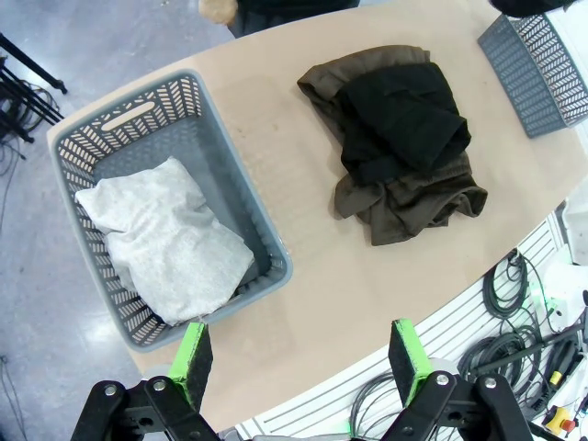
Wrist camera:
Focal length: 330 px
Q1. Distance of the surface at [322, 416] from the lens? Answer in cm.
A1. About 63.1 centimeters.

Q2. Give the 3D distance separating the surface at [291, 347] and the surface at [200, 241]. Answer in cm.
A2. About 23.1 centimeters, straight-line.

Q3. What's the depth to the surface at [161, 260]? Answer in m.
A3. 0.366 meters, roughly.

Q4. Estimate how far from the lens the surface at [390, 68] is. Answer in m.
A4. Looks like 0.461 meters.

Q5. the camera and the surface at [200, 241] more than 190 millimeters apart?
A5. yes

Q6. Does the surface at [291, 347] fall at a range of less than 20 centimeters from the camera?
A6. no

